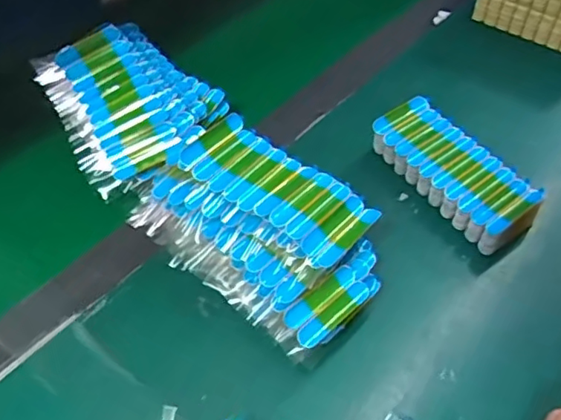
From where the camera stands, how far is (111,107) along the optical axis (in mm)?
522

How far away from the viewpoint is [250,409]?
1.337 feet

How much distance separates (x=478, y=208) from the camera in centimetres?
45.8

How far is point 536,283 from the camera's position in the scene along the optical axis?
1.518ft

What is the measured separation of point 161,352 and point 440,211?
260 millimetres

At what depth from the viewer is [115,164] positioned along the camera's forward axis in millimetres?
499

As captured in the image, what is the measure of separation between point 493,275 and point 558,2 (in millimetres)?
336

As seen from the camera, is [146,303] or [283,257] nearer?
[283,257]

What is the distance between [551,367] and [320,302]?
0.19m

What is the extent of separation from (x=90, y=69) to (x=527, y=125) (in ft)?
1.45

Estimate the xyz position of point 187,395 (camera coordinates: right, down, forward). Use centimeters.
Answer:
(-6.5, 13.2, 41.7)

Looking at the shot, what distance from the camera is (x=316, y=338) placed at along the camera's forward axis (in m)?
0.40

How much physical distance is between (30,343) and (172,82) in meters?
0.25

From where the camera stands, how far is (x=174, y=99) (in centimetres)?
51.4

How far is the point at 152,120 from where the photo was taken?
50.0cm

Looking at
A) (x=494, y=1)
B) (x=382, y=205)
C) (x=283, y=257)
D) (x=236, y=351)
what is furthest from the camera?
(x=494, y=1)

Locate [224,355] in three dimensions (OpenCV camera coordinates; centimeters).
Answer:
(-4.1, 10.8, 43.4)

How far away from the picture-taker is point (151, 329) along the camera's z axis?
448mm

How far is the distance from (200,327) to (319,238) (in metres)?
0.13

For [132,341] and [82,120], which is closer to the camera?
[132,341]

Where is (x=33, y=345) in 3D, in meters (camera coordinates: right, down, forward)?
(-0.179, 0.099, 0.440)

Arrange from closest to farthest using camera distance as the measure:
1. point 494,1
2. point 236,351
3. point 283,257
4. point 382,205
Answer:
point 283,257, point 236,351, point 382,205, point 494,1

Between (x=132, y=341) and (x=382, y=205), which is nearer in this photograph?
(x=132, y=341)
